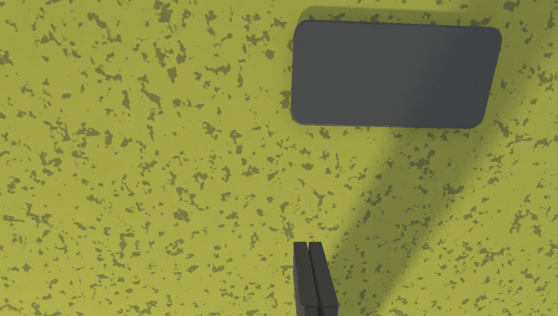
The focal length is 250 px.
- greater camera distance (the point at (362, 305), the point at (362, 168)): point at (362, 305)
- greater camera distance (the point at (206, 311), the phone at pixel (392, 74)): point at (206, 311)
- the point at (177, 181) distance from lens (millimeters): 205
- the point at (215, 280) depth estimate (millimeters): 231
